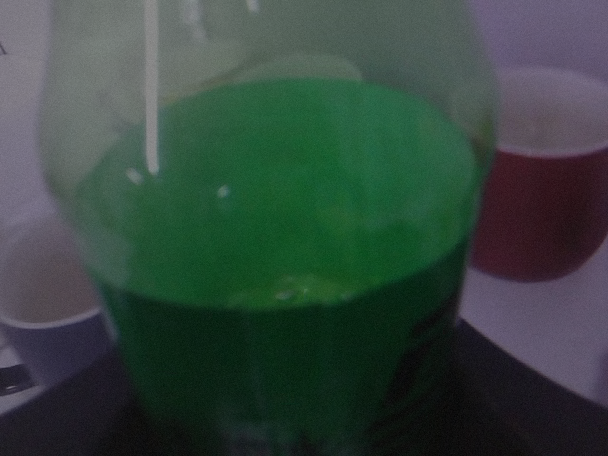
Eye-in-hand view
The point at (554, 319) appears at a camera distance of 23.1 cm.
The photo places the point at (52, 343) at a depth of 17.9 cm.
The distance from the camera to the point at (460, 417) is 6.6 cm.
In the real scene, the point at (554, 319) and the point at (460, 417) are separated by 19.5 cm, point to point.
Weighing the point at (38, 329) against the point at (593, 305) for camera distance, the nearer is the point at (38, 329).
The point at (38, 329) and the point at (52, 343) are 0.8 cm apart.
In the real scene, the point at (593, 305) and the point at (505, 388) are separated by 20.1 cm, point to point.
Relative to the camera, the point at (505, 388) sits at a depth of 7.0 cm.
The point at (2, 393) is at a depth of 21.9 cm.
